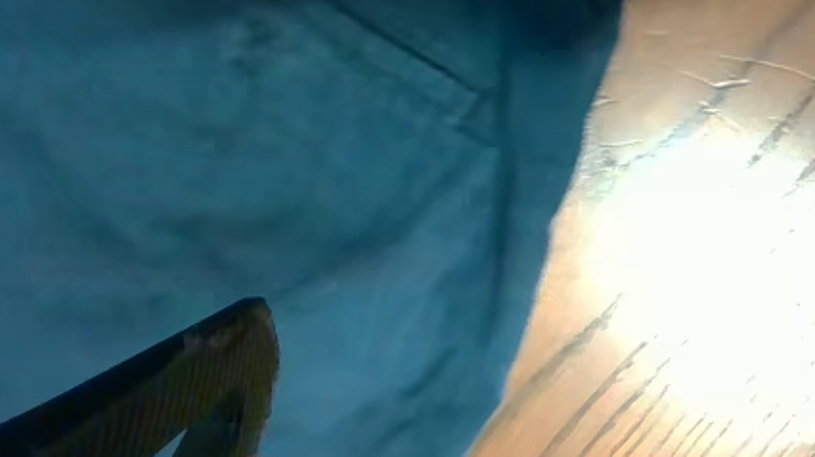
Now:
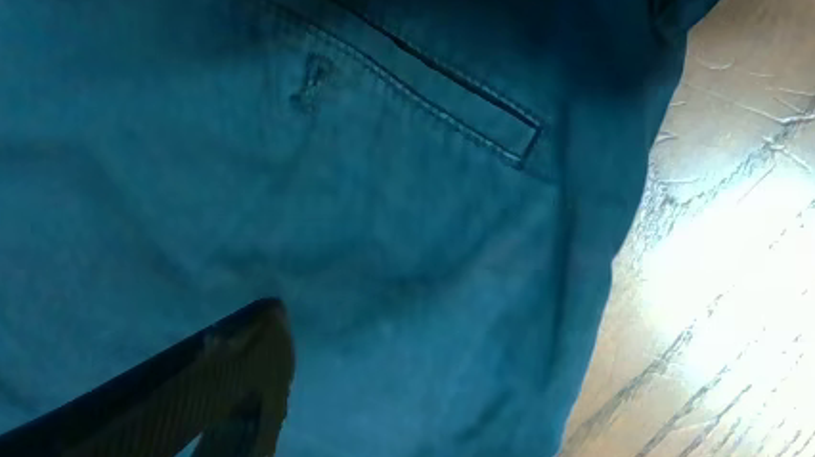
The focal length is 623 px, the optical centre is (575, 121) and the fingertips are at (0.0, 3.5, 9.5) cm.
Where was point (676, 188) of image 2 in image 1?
[616, 151]
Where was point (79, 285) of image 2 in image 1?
[15, 252]
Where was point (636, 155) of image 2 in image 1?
[572, 118]
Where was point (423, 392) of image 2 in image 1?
[368, 351]
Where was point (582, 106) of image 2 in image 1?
[522, 69]
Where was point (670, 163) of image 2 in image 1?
[610, 127]
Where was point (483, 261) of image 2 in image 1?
[425, 222]
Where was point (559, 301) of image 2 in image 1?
[499, 259]
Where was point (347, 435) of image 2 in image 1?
[293, 394]
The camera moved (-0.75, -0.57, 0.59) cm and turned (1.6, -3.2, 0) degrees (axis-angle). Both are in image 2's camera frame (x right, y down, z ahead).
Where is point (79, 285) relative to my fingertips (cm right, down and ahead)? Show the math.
Same point in image 1: (15, 252)
Lens distortion: small
Without the rotation = (15, 252) rotated by (-1.6, 3.2, 0) degrees = (72, 264)
Disparity in y = 264 − 285 = -21 px
Pixels from centre = 264 − 121 = 143 px
Depth = (focal length × move down − pixels from centre × move ahead) ÷ disparity = (623 × (-0.57) − 143 × 0.59) ÷ (-21) = (-355.11 − 84.37) ÷ (-21) = -439.48 ÷ (-21) = 20.9 cm
Right of the camera ≈ -16.9 cm
Down from the camera ≈ 5.6 cm
Offset = (right, down, depth) − fingertips = (-16.9, 5.6, 20.9) − (0.0, 3.5, 9.5) = (-16.9, 2.1, 11.4) cm
Is that point where the fingertips would close? no
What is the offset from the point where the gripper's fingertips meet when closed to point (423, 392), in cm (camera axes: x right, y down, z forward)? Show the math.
Same point in image 1: (368, 351)
Lens distortion: small
Without the rotation = (368, 351) rotated by (-1.6, 3.2, 0) degrees = (404, 367)
Disparity in y = 367 − 392 = -25 px
Pixels from centre = 367 − 121 = 246 px
Depth = (focal length × move down − pixels from centre × move ahead) ÷ disparity = (623 × (-0.57) − 246 × 0.59) ÷ (-25) = (-355.11 − 145.14) ÷ (-25) = -500.25 ÷ (-25) = 20.0 cm
Right of the camera = (x − centre x) × depth ÷ focal length = (423 − 575) × 20.0 ÷ 623 = -4.9 cm
Down from the camera = (y − centre y) × depth ÷ focal length = (392 − 121) × 20.0 ÷ 623 = 8.7 cm
Offset = (right, down, depth) − fingertips = (-4.9, 8.7, 20.0) − (0.0, 3.5, 9.5) = (-4.9, 5.2, 10.5) cm
Is that point where the fingertips would close? no
